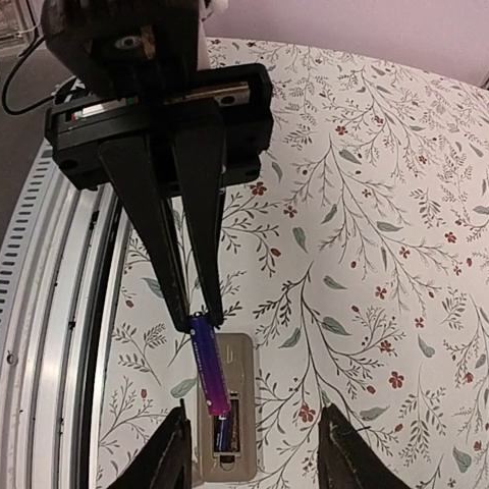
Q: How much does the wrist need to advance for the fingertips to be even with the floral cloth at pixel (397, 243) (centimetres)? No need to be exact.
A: 28cm
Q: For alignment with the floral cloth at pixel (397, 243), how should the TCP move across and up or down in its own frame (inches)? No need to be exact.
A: Right: 7in / down: 3in
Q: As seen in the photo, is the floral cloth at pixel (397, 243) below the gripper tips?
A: No
